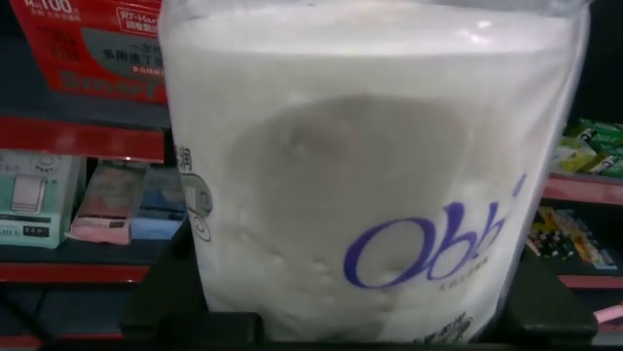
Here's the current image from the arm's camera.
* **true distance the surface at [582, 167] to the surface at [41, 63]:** 775 mm.
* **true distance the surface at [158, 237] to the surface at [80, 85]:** 422 mm.
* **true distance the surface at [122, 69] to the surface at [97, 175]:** 478 mm.
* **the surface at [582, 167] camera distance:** 519 mm.
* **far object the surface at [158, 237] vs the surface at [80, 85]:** The surface at [158, 237].
